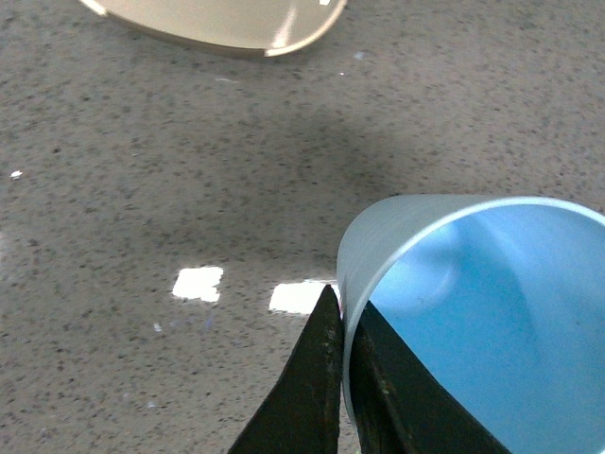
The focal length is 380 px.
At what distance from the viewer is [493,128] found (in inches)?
8.48

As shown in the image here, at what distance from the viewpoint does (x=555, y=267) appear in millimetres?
116

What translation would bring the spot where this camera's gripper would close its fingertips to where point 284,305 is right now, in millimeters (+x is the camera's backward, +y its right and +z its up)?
(-102, -20, -21)

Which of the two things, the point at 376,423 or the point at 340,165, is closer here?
the point at 376,423

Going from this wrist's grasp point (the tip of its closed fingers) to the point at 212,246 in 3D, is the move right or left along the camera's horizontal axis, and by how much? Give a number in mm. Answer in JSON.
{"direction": "left", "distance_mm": 57}

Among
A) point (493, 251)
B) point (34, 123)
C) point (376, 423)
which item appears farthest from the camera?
point (34, 123)

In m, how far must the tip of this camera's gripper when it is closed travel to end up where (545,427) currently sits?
0.07

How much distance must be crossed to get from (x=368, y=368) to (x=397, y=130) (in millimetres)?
162

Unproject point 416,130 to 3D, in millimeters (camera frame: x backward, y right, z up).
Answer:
(-208, 63, 56)

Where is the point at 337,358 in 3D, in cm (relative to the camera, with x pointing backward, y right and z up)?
(-7.4, 0.7, -2.5)

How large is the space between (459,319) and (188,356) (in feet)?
0.44

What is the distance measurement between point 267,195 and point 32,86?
0.12 m

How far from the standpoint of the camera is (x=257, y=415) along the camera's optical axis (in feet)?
0.20

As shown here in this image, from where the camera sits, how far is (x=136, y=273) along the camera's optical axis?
19.0cm

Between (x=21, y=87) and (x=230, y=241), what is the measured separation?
122mm

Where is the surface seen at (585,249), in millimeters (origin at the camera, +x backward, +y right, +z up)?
(-100, 76, -4)

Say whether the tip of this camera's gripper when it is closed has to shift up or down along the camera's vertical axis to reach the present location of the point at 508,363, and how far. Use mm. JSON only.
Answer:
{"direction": "down", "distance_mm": 26}

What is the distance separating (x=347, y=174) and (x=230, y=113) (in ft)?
0.23

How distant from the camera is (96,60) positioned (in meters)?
0.18

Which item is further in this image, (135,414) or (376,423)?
(135,414)

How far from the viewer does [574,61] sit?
0.725 ft

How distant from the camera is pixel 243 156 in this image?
19.4 centimetres

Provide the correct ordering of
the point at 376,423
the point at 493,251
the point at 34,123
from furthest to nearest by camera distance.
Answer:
the point at 34,123 → the point at 493,251 → the point at 376,423

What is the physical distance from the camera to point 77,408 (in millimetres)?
190

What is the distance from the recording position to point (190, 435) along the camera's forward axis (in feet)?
0.66

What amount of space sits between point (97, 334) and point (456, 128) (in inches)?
8.70

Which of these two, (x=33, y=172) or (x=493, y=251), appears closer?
(x=493, y=251)
